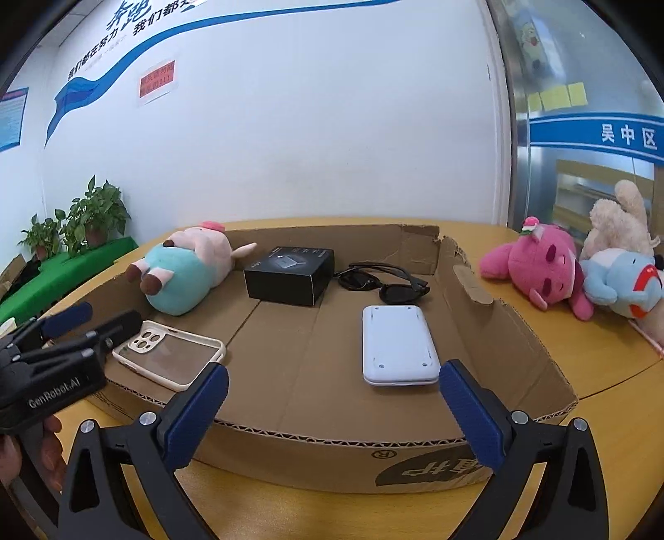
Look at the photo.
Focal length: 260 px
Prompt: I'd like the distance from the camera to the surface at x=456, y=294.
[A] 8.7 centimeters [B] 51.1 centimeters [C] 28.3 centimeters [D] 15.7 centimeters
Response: [C]

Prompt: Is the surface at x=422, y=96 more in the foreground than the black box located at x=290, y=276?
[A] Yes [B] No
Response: [B]

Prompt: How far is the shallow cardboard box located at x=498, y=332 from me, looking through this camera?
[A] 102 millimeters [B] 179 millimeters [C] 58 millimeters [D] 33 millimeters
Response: [B]

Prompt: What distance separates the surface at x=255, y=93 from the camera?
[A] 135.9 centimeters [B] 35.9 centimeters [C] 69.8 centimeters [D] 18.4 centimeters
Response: [C]

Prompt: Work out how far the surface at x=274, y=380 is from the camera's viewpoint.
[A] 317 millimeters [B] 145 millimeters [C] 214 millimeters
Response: [C]

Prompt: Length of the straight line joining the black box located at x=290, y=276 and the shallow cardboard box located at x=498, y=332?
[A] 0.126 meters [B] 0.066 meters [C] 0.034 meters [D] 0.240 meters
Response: [D]

